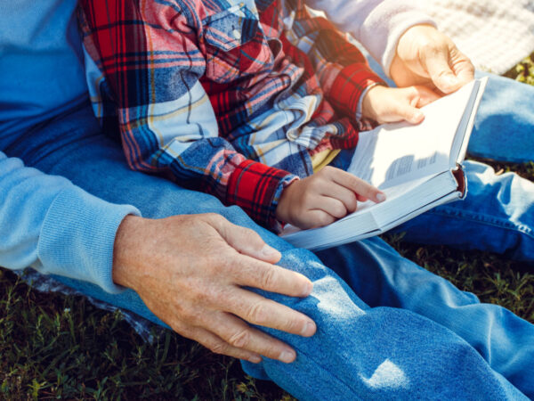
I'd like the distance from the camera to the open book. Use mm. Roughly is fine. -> about 717 mm
